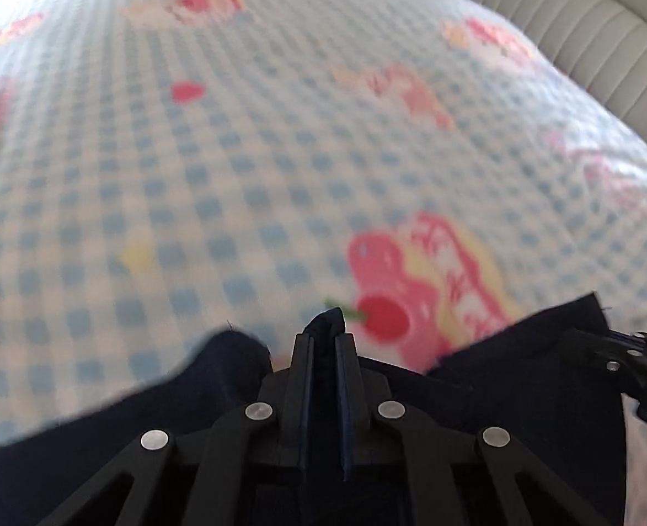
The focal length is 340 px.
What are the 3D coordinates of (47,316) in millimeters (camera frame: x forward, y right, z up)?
(134, -145, -29)

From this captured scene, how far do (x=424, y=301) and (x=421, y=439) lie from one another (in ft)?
0.462

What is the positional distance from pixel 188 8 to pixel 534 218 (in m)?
0.567

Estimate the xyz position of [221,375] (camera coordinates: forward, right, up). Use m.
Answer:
(0.122, -0.039, -0.044)

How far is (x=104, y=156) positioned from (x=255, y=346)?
7.02 inches

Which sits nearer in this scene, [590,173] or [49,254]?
[49,254]

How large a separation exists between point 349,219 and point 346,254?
2.8 centimetres

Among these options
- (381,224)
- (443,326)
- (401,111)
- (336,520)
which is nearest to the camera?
(336,520)

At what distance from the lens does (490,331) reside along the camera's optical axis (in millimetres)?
192

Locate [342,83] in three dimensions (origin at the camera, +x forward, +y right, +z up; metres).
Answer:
(0.337, 0.022, 0.198)

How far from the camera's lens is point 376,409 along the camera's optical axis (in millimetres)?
76

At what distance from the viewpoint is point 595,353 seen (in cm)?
12.2

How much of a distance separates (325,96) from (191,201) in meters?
0.189

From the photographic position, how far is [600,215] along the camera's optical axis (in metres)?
0.279

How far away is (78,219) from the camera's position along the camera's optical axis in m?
0.169

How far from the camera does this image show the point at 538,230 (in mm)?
284

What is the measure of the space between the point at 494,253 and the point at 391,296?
4.11 inches

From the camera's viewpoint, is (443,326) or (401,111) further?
(401,111)

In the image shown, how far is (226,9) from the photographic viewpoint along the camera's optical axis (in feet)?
1.372

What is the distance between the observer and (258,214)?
0.203 metres

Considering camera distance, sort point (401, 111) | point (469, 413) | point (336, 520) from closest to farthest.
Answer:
1. point (336, 520)
2. point (469, 413)
3. point (401, 111)

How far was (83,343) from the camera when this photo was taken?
0.441 feet

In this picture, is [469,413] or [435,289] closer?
[469,413]
